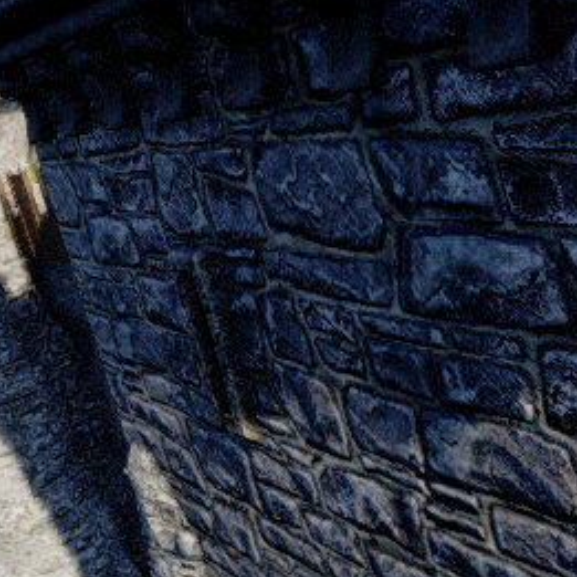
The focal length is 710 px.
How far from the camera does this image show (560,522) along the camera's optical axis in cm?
437

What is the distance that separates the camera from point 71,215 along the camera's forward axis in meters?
8.23

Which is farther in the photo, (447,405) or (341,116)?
(447,405)

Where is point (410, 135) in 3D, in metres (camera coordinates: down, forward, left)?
(-0.90, 4.01, -0.71)

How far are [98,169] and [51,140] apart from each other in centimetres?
103

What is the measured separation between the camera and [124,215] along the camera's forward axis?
7191mm

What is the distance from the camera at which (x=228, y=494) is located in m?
7.79

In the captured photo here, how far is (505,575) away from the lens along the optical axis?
195 inches

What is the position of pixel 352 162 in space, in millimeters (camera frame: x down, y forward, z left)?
(-822, 4450, -412)

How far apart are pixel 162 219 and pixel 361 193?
2695 millimetres

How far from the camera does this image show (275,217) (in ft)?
17.4

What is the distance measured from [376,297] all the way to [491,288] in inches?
37.4

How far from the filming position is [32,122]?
7.73 m

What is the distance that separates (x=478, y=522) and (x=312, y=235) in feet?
7.26

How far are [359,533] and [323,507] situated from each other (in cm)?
41

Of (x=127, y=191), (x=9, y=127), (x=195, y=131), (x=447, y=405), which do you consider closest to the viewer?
(x=447, y=405)

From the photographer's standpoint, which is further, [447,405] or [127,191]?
[127,191]

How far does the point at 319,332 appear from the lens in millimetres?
5449

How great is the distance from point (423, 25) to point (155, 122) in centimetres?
307

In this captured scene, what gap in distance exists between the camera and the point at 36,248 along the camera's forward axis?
57.0ft

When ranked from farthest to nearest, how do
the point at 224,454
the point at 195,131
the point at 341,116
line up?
1. the point at 224,454
2. the point at 195,131
3. the point at 341,116

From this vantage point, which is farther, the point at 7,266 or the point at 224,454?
the point at 7,266

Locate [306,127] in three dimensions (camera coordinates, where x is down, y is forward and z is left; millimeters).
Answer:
(-1098, 4642, -121)
